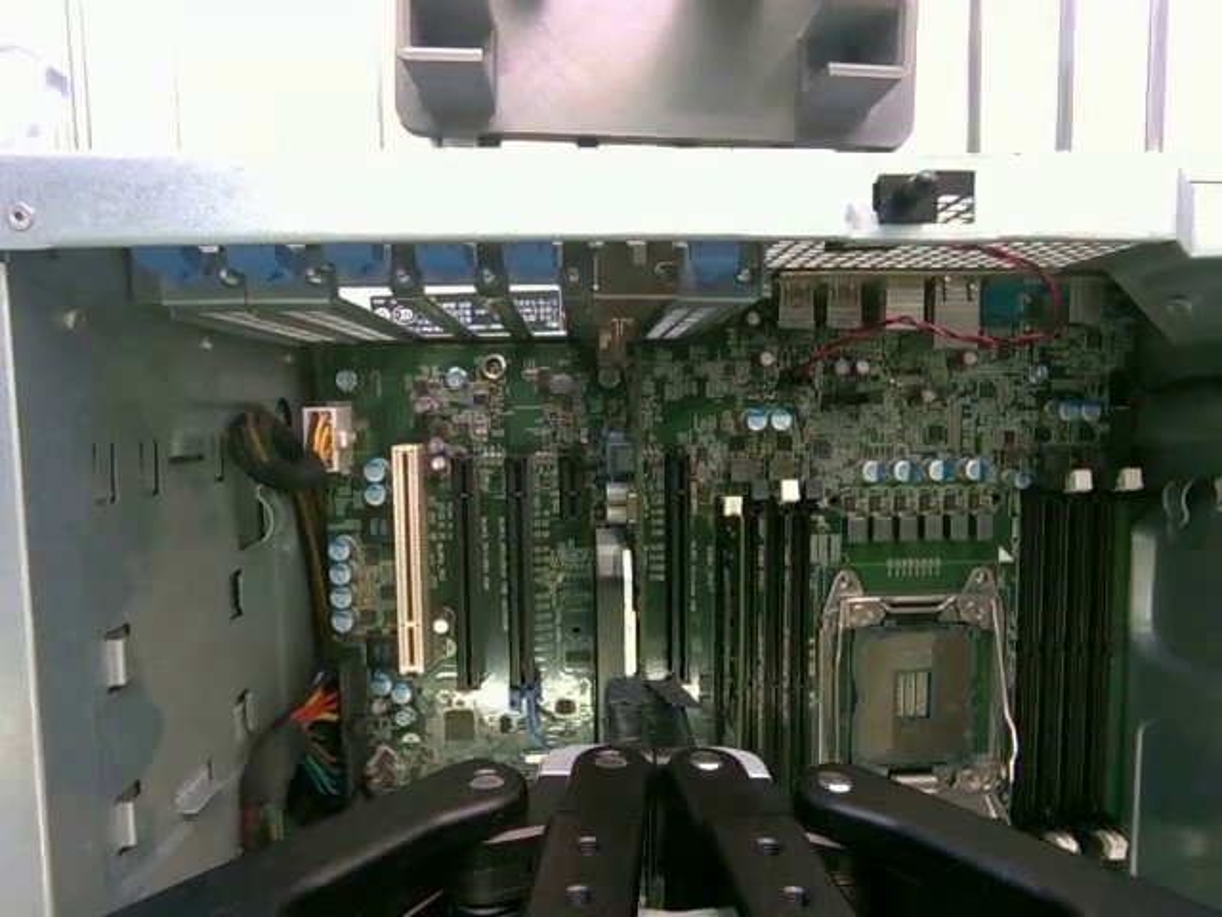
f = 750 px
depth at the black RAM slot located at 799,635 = 298 millimetres.
